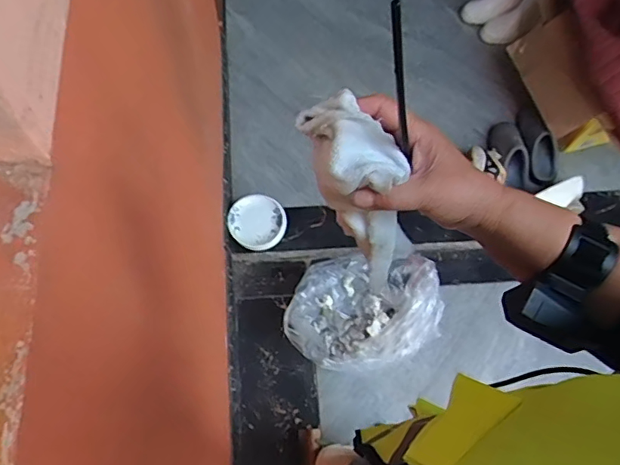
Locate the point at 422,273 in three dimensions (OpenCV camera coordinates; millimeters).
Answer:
(312, 114, 1420)

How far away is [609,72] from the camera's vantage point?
138.9 cm

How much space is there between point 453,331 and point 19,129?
1.36 meters

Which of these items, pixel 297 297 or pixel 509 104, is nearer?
pixel 297 297

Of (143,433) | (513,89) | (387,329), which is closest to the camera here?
(143,433)

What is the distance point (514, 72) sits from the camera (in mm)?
1643

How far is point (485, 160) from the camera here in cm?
152.2

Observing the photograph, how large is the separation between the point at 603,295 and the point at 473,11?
63.55 inches

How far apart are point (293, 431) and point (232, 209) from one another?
651 millimetres

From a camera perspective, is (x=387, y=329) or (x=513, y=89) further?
(x=513, y=89)

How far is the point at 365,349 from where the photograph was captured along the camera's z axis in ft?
4.68

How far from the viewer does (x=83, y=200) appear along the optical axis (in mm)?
520

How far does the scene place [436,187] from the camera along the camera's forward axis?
358 millimetres

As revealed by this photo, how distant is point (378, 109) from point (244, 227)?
45.95 inches

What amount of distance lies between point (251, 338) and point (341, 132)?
122.3 centimetres

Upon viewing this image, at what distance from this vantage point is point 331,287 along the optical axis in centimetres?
147.5

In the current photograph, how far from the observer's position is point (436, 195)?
357mm

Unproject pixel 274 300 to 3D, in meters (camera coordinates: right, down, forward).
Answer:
(-0.107, 0.204, 1.548)

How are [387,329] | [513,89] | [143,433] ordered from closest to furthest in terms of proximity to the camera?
[143,433]
[387,329]
[513,89]

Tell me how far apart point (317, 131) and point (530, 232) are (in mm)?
171

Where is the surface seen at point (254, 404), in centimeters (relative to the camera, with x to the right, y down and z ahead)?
(-15.4, 48.0, 143.1)

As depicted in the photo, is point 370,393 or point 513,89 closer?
point 370,393

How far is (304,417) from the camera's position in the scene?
4.669 ft
